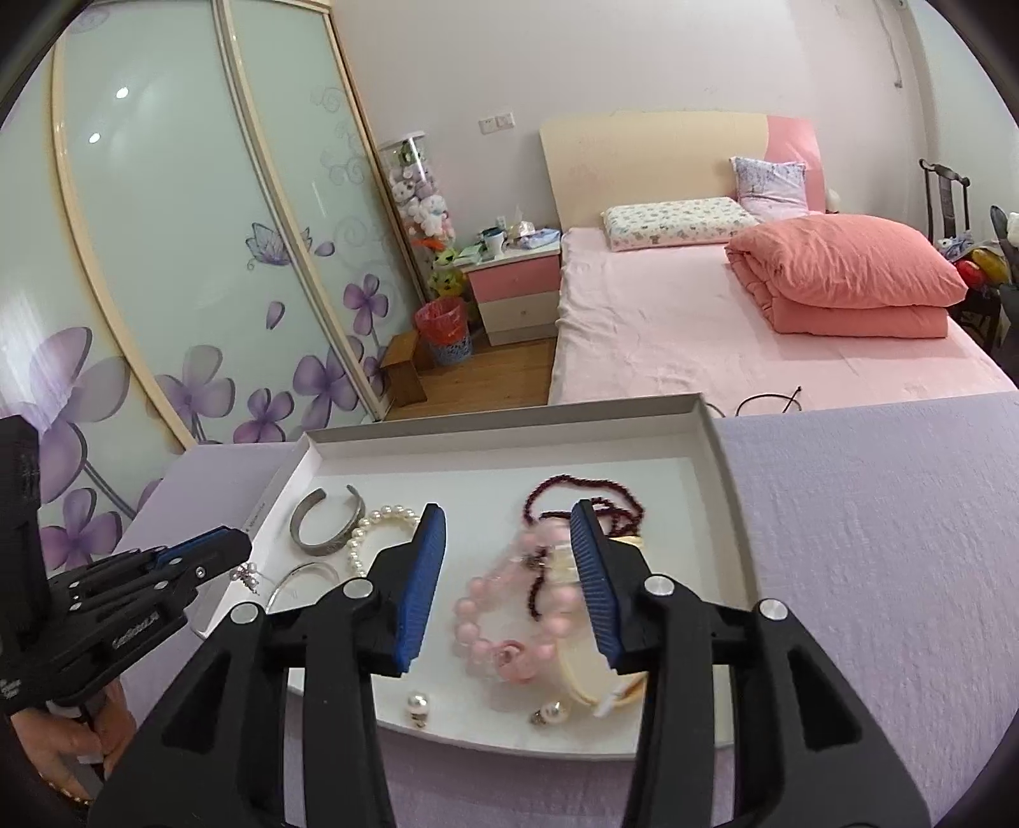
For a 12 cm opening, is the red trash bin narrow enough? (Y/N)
N.

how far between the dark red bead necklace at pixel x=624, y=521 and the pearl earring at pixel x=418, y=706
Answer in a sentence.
The vector from the dark red bead necklace at pixel x=624, y=521 to the pearl earring at pixel x=418, y=706 has a length of 15.1 cm.

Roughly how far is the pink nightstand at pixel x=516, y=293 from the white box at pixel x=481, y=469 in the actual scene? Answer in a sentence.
The distance of the pink nightstand at pixel x=516, y=293 from the white box at pixel x=481, y=469 is about 164.4 cm.

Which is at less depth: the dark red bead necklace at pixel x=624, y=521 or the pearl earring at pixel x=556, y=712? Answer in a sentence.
Looking at the dark red bead necklace at pixel x=624, y=521 and the pearl earring at pixel x=556, y=712, what sits nearer the lens is the pearl earring.

